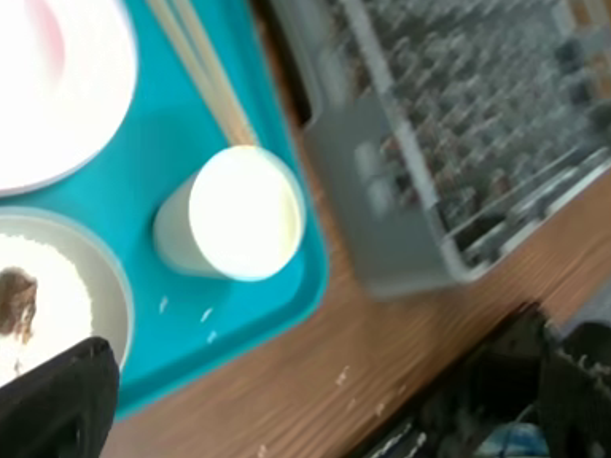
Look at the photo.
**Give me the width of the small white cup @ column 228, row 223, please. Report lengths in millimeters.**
90 mm

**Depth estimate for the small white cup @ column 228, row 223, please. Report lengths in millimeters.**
303 mm

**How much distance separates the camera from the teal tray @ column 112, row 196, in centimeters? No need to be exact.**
34 cm

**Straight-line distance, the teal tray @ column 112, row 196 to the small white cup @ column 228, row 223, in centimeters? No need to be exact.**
10 cm

